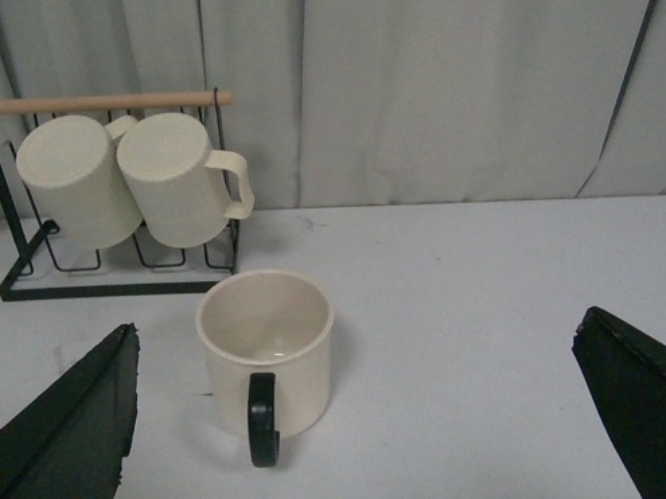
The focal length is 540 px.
jaws right of the cup at pixel (265, 320)?
[a] No
[b] Yes
Answer: b
Which direction in the image, down or up, should the cup at pixel (265, 320) be moved toward the small white mug at pixel (65, 160)?
[a] down
[b] up
Answer: b
In the camera view, which horizontal direction from the small white mug at pixel (65, 160) is the gripper in?
[a] left
[b] right
Answer: b
Will the fingertips stop short of the cup at pixel (265, 320) if the gripper is pushed forward 19 centimeters?
[a] No
[b] Yes
Answer: b
